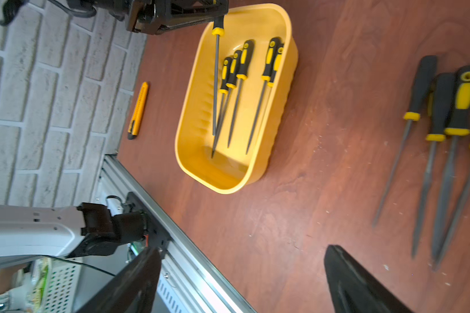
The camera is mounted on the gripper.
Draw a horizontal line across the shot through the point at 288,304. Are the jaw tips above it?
Yes.
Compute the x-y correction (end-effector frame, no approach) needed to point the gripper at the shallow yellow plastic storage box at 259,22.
I'd say 2 cm to the right and 12 cm up.
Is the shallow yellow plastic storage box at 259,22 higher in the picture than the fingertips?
Yes.
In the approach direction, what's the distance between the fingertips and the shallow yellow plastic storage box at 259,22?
27 cm.
